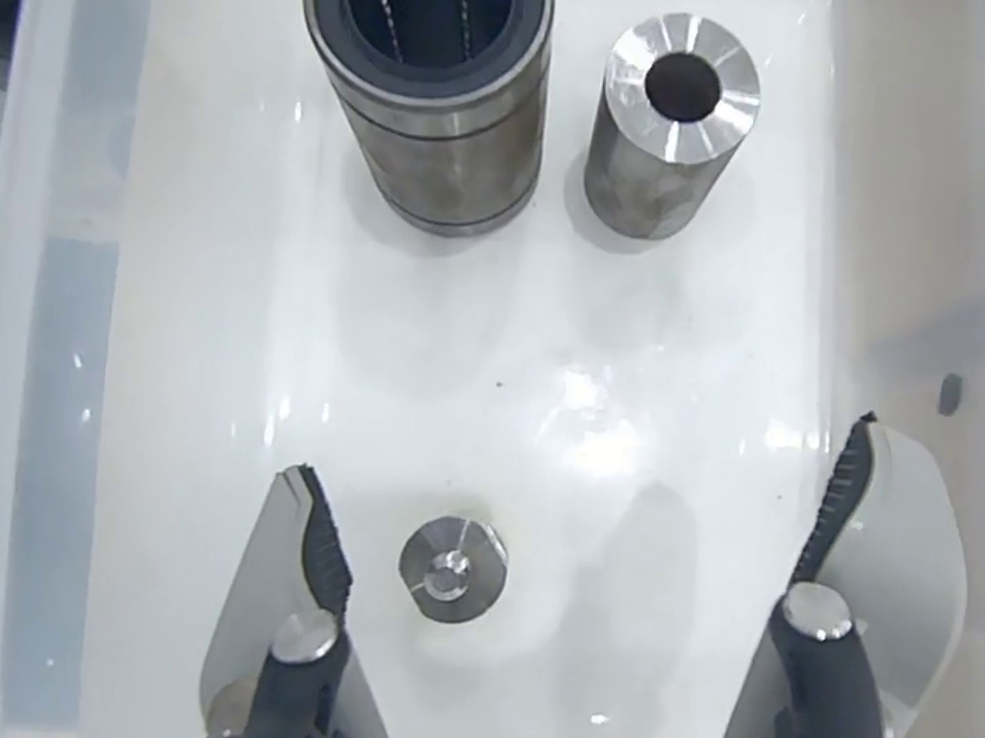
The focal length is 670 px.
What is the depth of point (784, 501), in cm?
20.5
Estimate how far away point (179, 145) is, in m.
0.192
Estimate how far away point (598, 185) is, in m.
0.185
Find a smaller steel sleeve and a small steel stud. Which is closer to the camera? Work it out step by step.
Smaller steel sleeve: pixel (671, 127), depth ≈ 15.3 cm
Small steel stud: pixel (452, 567), depth ≈ 17.9 cm
Comparison: 15.3 < 17.9
Answer: smaller steel sleeve
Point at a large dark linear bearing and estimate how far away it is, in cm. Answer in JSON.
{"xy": [429, 97], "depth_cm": 13.1}
